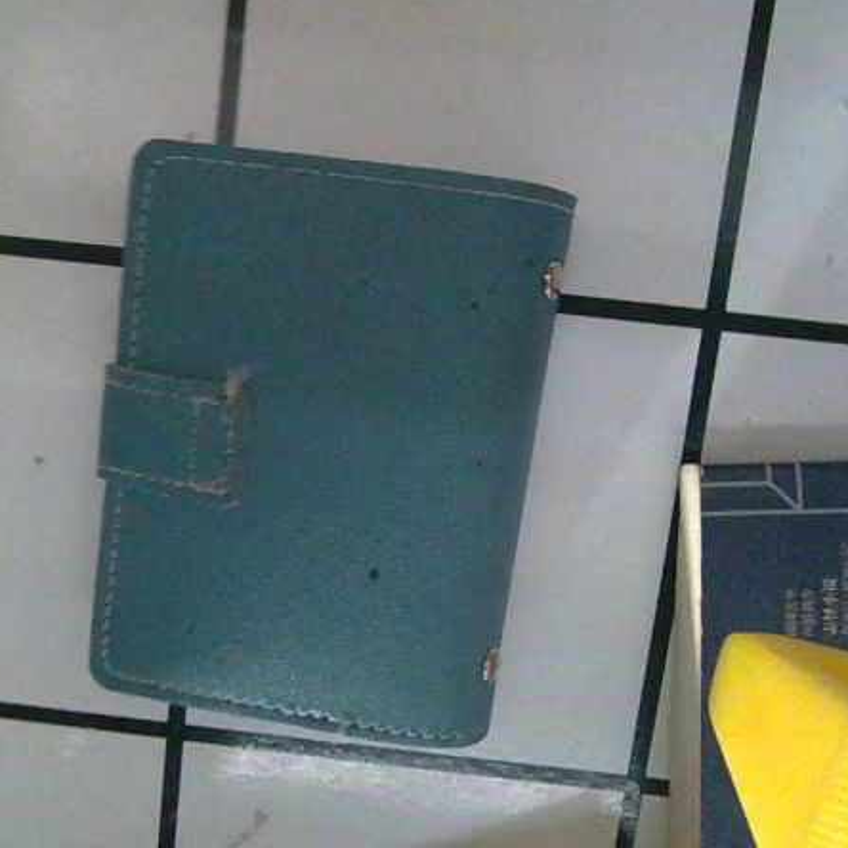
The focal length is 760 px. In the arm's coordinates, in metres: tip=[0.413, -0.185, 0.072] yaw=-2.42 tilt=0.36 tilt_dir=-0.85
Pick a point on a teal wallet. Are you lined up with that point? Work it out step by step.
Teal wallet: pixel (335, 447)
Going straight down, the gripper lands at: (339, 556)
Error right in the picture ≈ -0.001 m
Error up in the picture ≈ 0.020 m
Picture right, in the arm's axes = (cos(yaw), sin(yaw)) = (cos(-2.42), sin(-2.42)) = (-0.751, -0.661)
Picture up, in the arm's axes = (-sin(yaw), cos(yaw)) = (0.661, -0.751)
Move = error right · picture right + error up · picture up = -0.001 · (-0.751, -0.661) + 0.020 · (0.661, -0.751) = (0.014, -0.014) m
Goal = tip + move = (0.413, -0.185) + (0.014, -0.014) = (0.427, -0.199) m
Length of the move = √(0.014² + (-0.014)²) = 0.01980 m
Lined up (within 0.02 m)? 0.01980 < 0.02, so yes
